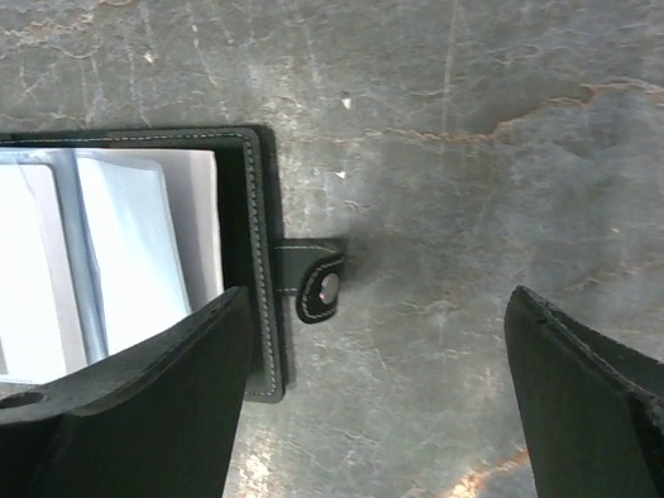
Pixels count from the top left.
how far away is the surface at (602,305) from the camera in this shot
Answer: 0.176 metres from the camera.
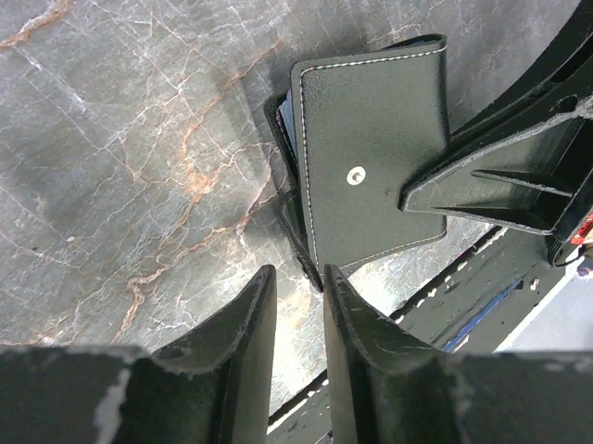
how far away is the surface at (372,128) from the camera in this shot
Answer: 0.162 metres from the camera.
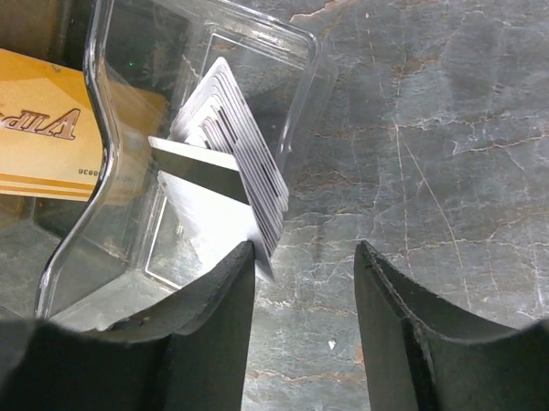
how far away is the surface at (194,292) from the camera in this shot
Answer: 0.097 metres from the camera.
